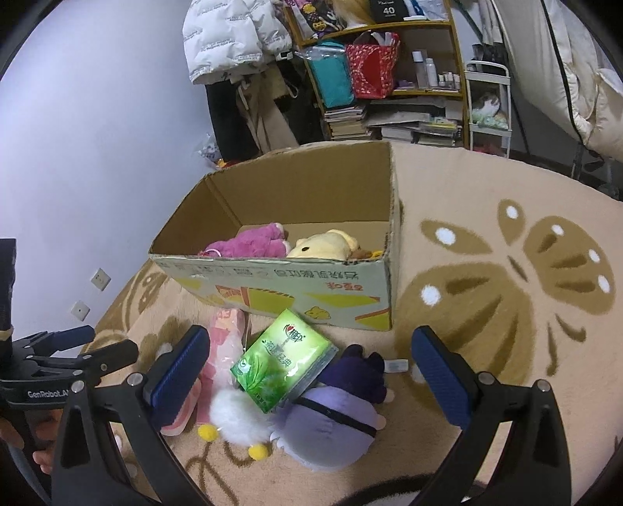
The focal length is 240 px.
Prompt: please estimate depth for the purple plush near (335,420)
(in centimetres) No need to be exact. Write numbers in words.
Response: thirteen centimetres

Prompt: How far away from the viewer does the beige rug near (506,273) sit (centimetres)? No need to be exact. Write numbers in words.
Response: nineteen centimetres

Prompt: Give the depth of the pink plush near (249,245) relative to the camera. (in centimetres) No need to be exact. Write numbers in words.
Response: twenty-seven centimetres

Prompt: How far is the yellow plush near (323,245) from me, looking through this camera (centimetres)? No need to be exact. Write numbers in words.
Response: twenty-one centimetres

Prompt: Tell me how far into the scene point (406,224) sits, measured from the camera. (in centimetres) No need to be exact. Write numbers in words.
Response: twenty-eight centimetres

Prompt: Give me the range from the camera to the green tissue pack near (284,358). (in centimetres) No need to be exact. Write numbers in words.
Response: seventeen centimetres

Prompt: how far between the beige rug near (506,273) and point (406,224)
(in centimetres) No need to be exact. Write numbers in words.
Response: fourteen centimetres

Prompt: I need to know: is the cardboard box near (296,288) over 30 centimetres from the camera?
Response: no

